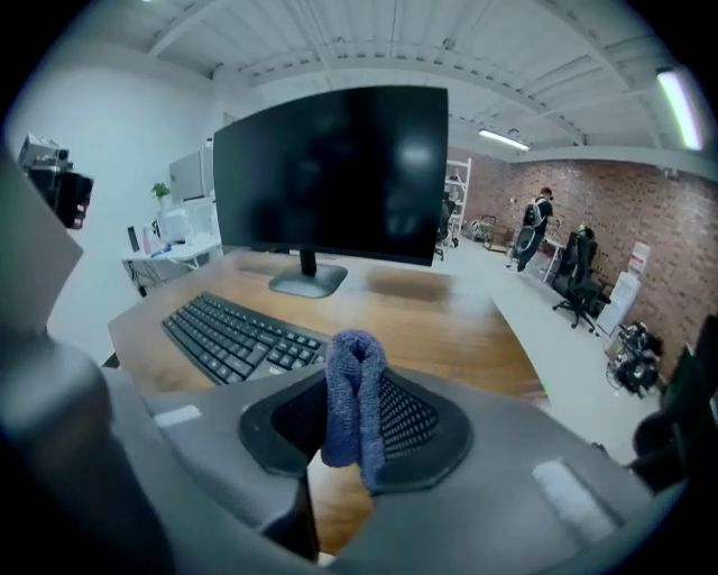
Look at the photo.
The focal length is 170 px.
> Please identify which of the folded blue cloth @ (x=355, y=393) and the keyboard @ (x=230, y=331) is nearest the camera.
The folded blue cloth is closest.
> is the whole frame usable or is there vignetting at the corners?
There's vignetting, with the corners going black around the round fisheye view.
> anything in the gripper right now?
Yes, it's holding a folded piece of blue fabric between its fingers.
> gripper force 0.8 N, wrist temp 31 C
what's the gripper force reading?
The gripper force reads 0.8 N.
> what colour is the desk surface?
Wood brown
> Of the surface at (x=480, y=216) and the surface at (x=249, y=322), which one is farther from the camera?
I think the surface at (x=480, y=216).
